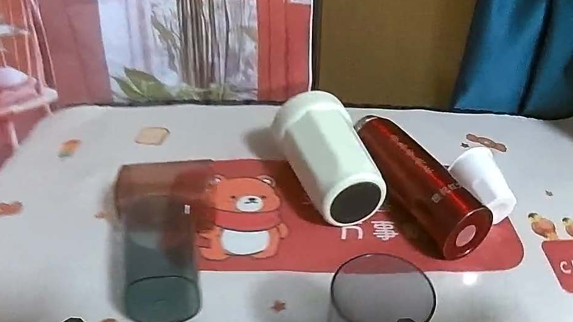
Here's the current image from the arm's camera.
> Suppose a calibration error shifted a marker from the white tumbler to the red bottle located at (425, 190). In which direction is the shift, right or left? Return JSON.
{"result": "right"}
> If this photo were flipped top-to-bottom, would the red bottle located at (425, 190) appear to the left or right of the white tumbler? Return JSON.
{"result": "right"}
